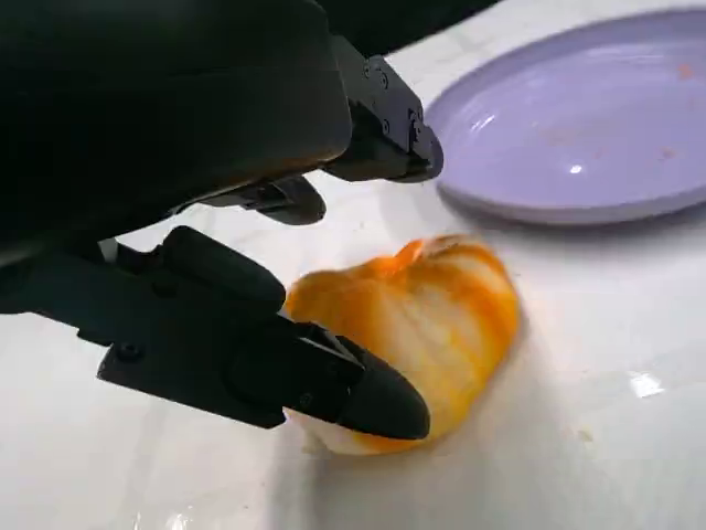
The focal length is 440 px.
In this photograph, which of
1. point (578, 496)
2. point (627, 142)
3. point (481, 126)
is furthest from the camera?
point (481, 126)

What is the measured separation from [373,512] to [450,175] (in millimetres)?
192

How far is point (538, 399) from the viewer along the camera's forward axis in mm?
161

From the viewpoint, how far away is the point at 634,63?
277 mm

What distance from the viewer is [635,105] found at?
0.844 ft

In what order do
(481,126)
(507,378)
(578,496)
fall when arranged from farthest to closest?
(481,126) > (507,378) > (578,496)

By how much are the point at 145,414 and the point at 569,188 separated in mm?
258

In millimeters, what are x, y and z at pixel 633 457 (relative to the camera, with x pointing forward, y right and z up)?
(137, 87, -61)

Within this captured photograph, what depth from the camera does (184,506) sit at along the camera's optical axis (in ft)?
0.596

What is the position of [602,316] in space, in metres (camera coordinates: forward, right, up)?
(0.175, 0.099, -0.020)

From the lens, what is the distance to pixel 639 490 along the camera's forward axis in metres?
0.130

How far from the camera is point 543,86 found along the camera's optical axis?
0.988 feet

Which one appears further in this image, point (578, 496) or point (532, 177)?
point (532, 177)

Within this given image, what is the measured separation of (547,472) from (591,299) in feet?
0.251

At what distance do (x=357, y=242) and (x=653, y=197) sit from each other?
0.155 meters

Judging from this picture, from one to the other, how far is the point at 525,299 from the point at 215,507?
0.159 m

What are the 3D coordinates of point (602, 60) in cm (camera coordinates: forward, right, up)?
(29.0, 16.5, 14.0)

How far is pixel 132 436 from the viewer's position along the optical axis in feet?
0.727

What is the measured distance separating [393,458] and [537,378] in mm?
64

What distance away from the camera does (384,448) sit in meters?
0.158

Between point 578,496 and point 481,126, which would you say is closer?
point 578,496

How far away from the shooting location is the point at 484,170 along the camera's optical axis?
0.269m

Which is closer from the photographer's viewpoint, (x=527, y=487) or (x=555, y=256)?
(x=527, y=487)
